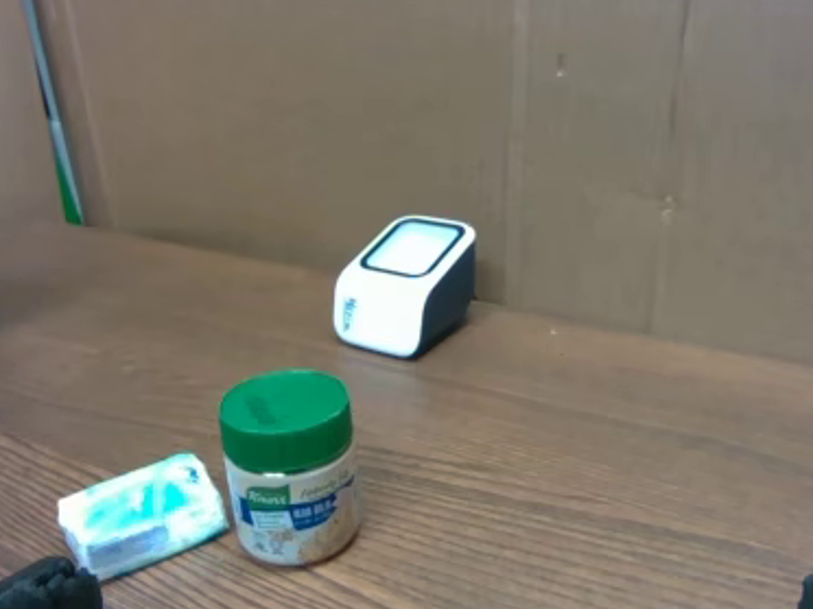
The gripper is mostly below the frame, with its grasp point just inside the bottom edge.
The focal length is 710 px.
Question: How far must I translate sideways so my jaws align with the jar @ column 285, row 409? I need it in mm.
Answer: left: 90

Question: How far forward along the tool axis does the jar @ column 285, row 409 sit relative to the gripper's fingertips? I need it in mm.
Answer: 235

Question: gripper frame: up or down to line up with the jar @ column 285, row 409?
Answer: down

